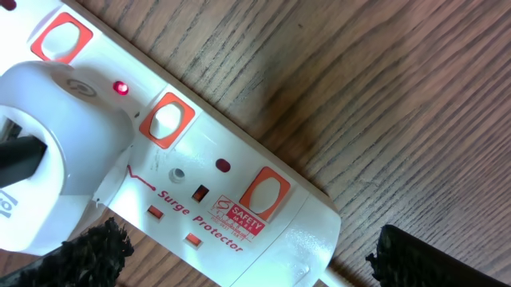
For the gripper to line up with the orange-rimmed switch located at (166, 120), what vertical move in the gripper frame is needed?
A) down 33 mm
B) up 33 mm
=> B
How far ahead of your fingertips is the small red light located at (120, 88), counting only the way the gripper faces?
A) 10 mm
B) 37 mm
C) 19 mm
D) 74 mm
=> B
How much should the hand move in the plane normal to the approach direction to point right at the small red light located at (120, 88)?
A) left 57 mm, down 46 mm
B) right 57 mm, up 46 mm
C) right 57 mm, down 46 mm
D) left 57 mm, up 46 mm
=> D
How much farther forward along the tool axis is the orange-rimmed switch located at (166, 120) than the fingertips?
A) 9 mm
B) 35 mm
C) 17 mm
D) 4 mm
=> B
